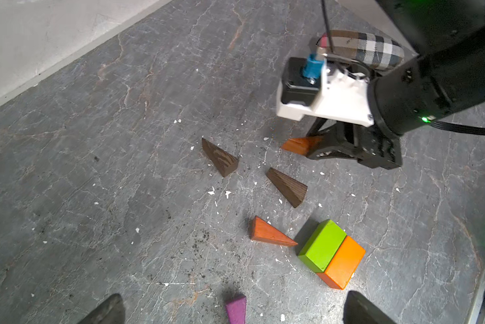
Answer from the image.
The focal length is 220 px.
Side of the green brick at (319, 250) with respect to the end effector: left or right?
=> right
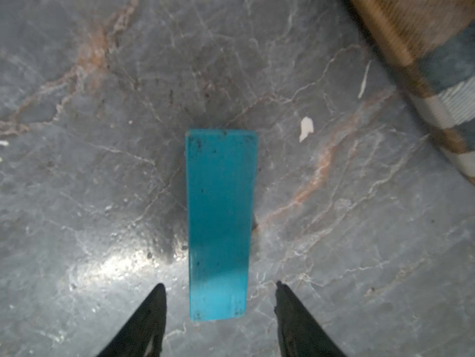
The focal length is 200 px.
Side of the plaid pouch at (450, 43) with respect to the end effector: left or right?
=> right
